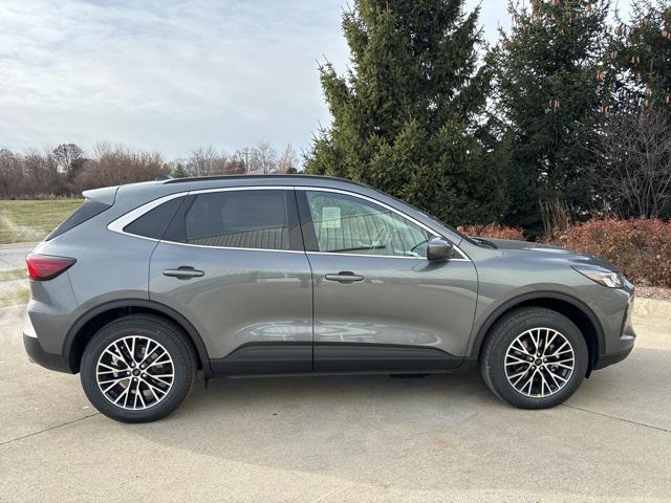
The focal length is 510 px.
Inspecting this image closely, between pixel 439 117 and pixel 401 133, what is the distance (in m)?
0.94

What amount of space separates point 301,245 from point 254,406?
4.41 ft

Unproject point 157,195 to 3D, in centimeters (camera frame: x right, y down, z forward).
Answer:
(-133, -42, 379)

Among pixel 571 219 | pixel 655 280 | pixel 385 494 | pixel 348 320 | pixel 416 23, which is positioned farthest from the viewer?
pixel 571 219

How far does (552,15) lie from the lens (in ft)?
38.4

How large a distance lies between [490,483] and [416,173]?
22.5 feet

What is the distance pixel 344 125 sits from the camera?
9.81 metres

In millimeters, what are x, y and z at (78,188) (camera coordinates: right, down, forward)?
(-21888, -5394, 43188)

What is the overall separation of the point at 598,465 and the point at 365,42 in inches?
343

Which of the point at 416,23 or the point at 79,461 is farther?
the point at 416,23

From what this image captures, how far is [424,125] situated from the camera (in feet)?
31.1

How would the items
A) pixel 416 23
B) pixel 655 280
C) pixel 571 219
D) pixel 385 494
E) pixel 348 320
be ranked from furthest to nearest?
pixel 571 219 → pixel 416 23 → pixel 655 280 → pixel 348 320 → pixel 385 494

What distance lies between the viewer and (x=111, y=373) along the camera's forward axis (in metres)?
3.62

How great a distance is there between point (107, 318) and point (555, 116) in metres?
10.9

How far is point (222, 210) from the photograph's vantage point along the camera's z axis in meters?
3.77

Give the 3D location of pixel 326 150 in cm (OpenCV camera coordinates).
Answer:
(-18, -199, 1000)

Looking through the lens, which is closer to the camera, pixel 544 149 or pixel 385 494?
pixel 385 494

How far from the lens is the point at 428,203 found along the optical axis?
9.37m

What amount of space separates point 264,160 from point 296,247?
4783 centimetres

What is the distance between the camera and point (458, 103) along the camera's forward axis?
9656 millimetres

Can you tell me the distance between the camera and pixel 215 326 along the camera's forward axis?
361 cm

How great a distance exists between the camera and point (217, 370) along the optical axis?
12.1ft

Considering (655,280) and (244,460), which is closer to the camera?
(244,460)
